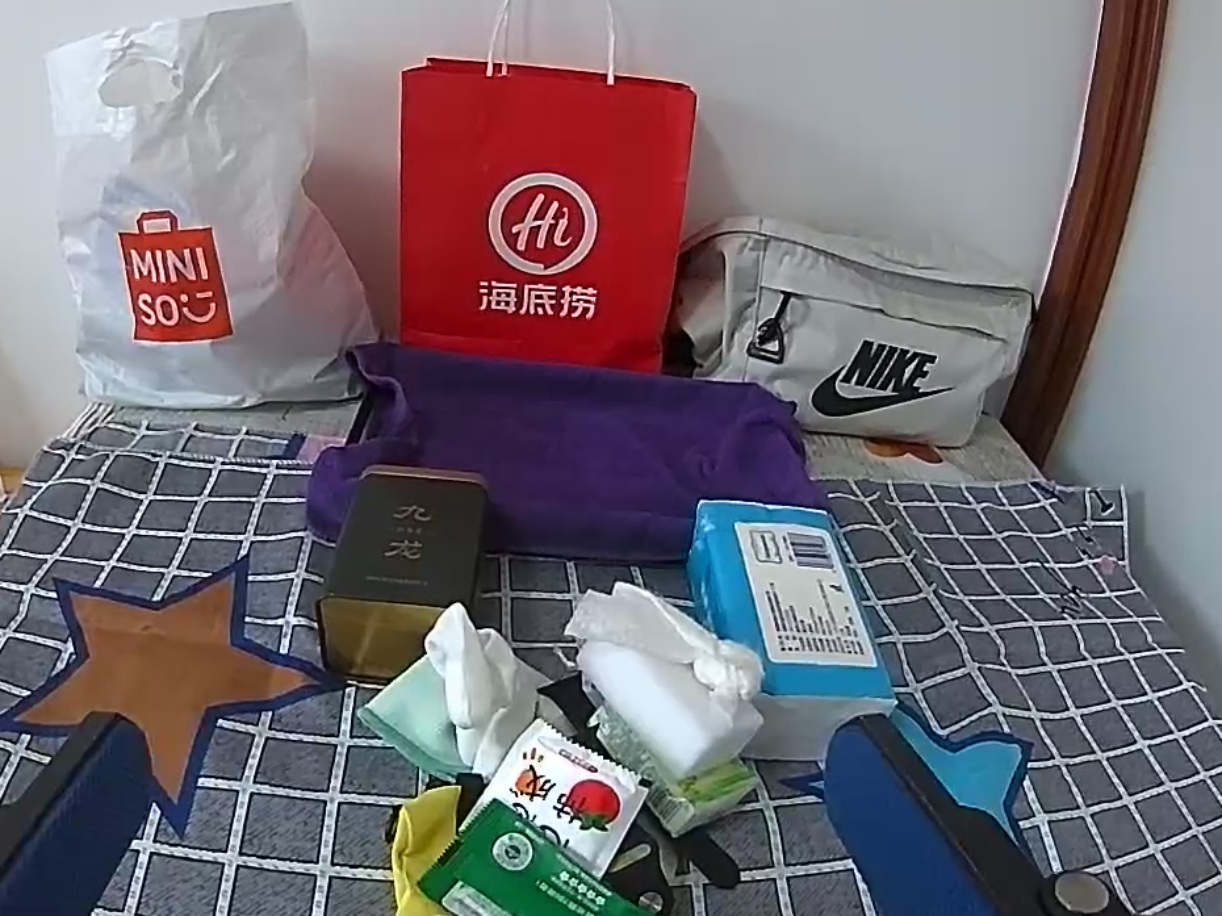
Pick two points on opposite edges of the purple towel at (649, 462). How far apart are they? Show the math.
Actual size ≈ 33.1 cm
Edges: (360, 441), (807, 474)
Apparent size = √((807 - 360)² + (474 - 441)²) = 448 px
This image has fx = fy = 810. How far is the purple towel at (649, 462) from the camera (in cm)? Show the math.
Distance from the camera = focal length · actual size / apparent size = 810 · 33.1 / 448 = 59.8 cm
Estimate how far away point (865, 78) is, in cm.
64.9
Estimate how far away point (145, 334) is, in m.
0.583
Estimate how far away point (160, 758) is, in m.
0.370
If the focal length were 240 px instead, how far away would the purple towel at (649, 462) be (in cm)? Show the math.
Distance from the camera = focal length · actual size / apparent size = 240 · 33.1 / 448 = 17.7 cm
